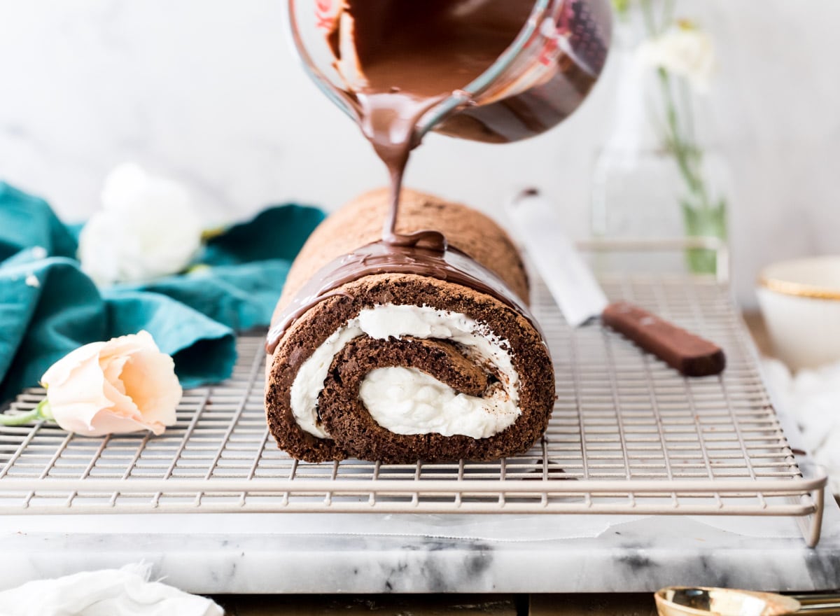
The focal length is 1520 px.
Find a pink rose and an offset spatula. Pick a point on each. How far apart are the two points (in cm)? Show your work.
Pink rose: pixel (113, 388), depth: about 56.3 cm
Offset spatula: pixel (595, 301), depth: about 70.5 cm
Difference across the image: about 19.8 cm
Depth difference = 70.5 - 56.3 = 14.2 cm
Distance = sqrt(difference across the image^2 + depth difference^2) = sqrt(19.8^2 + 14.2^2) = 24.4 cm
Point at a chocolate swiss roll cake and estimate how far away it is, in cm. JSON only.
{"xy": [407, 341], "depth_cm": 54.4}
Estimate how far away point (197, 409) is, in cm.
60.7
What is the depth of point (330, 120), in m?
0.830
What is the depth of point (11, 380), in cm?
62.7
